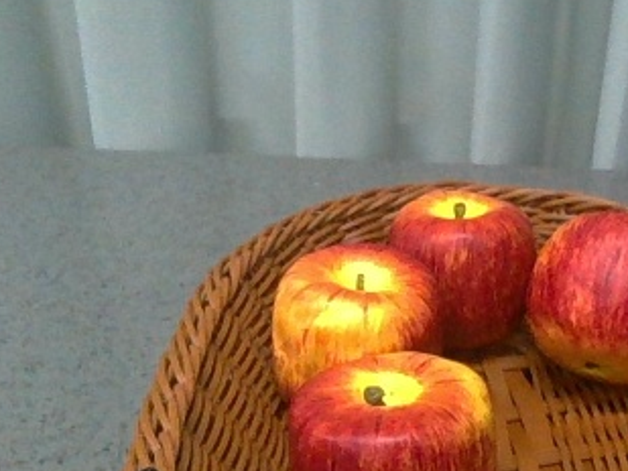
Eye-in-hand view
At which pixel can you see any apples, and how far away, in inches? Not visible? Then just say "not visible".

(393, 461), 8.9 inches

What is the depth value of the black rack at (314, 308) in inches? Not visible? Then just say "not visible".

not visible

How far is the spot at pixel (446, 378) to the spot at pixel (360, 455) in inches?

About 1.6 inches

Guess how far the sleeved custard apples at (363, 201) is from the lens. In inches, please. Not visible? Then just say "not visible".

not visible

